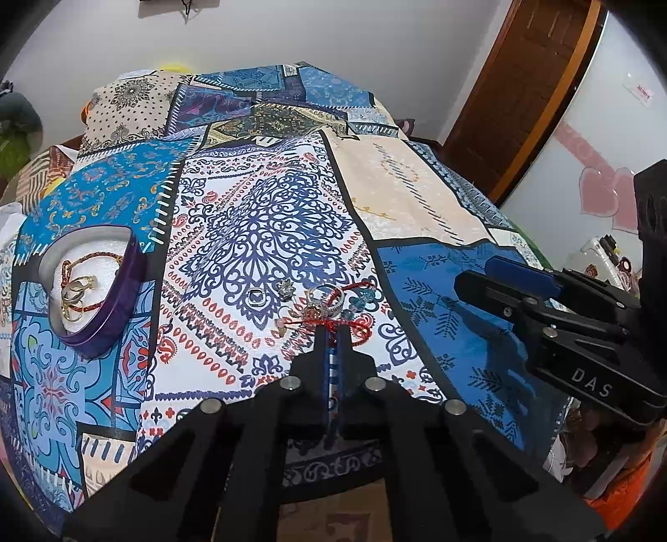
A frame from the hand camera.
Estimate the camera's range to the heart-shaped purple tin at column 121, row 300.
Roughly 0.128 meters
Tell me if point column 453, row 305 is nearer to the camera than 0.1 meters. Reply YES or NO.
NO
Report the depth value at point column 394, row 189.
Roughly 0.265 meters
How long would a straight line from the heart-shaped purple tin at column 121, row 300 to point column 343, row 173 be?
Roughly 0.216 meters
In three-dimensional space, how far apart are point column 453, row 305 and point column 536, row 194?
Roughly 1.151 meters
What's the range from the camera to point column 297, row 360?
Roughly 0.092 meters
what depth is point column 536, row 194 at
Roughly 0.855 meters
